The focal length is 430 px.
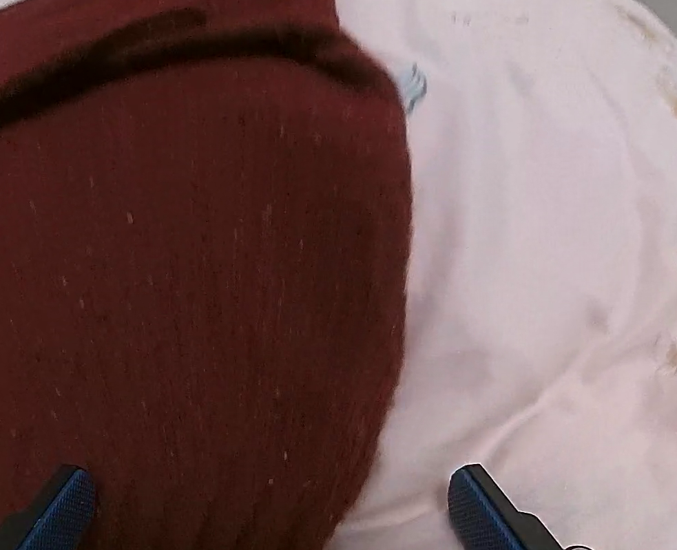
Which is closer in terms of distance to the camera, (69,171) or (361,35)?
(69,171)

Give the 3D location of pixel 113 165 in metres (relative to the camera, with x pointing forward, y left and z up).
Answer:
(0.142, 0.083, 0.045)

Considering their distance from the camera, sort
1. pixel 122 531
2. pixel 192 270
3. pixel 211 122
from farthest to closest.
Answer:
1. pixel 211 122
2. pixel 192 270
3. pixel 122 531

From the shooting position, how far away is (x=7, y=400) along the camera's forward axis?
0.10 meters

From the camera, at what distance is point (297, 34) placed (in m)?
0.18

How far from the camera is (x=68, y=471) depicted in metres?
0.08

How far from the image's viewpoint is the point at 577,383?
12.6cm

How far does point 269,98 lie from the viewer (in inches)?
6.33

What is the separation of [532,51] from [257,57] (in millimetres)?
184

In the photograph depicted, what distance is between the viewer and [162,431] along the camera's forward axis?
99 mm

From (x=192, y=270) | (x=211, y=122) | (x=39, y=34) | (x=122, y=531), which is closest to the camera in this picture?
(x=122, y=531)

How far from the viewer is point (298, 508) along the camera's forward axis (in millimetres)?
93

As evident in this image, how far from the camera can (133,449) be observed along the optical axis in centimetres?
9.6

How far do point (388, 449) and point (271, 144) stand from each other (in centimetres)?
10.9

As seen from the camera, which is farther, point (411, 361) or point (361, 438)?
point (411, 361)

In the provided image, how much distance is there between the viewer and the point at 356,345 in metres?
0.12

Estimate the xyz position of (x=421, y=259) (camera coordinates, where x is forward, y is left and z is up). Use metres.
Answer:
(0.146, -0.029, 0.006)

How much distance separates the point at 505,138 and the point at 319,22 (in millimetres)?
106

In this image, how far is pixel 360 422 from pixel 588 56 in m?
0.32

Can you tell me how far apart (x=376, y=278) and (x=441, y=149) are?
8.1 cm

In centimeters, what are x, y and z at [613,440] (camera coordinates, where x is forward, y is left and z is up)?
(11.6, -9.7, -5.1)

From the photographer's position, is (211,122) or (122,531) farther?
(211,122)

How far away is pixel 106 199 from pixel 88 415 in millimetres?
77
